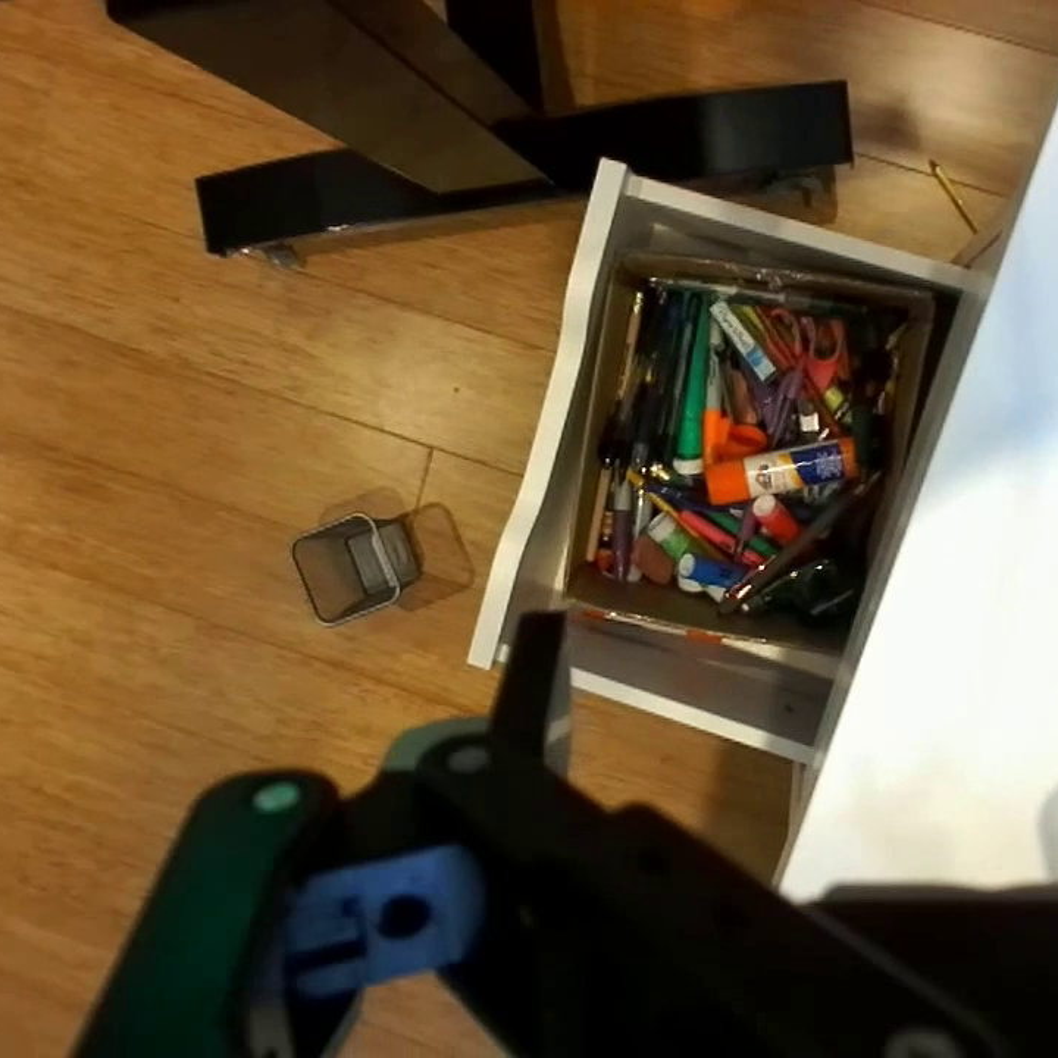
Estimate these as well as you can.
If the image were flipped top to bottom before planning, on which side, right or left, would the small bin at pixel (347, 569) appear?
left
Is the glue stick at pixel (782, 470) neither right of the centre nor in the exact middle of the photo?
no
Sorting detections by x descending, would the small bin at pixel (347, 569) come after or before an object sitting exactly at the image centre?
after
